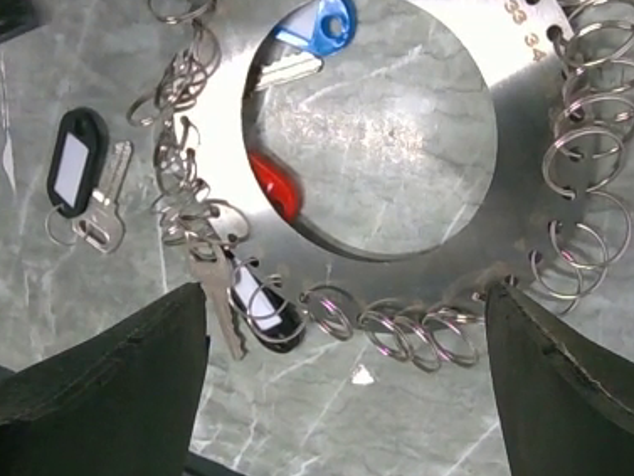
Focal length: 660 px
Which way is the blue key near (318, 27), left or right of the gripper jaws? left
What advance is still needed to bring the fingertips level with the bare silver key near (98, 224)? ~3.6 inches
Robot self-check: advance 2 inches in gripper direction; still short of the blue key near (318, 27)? yes
